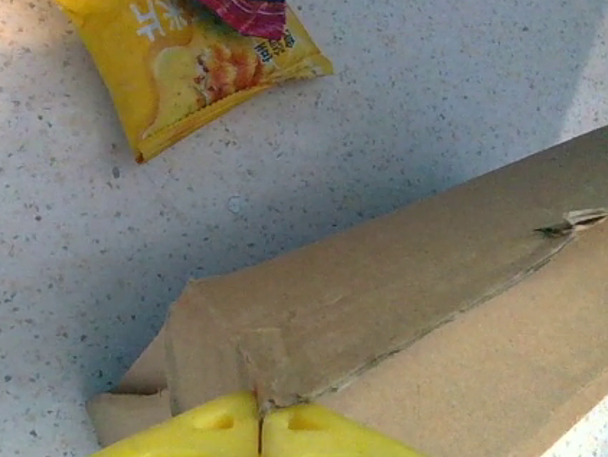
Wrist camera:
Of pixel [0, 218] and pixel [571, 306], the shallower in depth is pixel [571, 306].
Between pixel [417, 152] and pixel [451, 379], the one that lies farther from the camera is pixel [417, 152].
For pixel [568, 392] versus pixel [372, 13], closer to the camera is pixel [568, 392].
